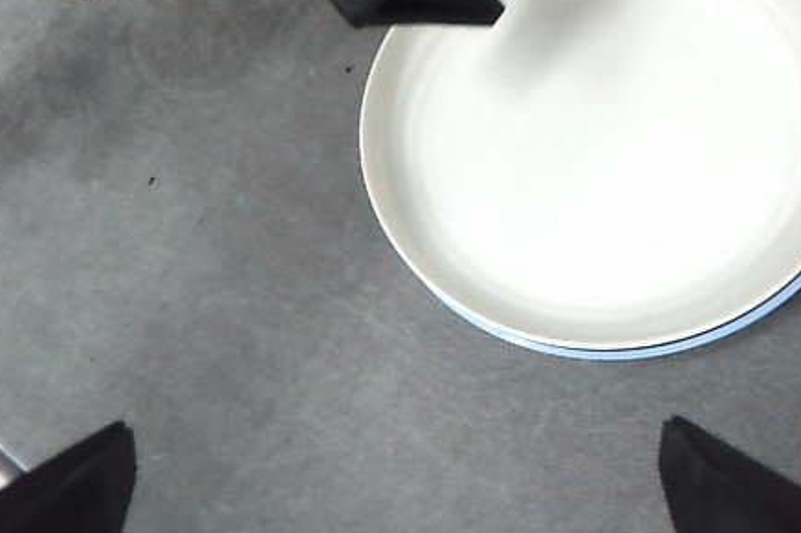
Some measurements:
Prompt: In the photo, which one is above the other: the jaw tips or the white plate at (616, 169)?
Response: the white plate at (616, 169)

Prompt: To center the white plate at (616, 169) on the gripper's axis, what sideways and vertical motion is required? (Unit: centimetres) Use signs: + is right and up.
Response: (9.6, -2.7)

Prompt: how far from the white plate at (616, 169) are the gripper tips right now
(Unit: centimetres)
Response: 26.8

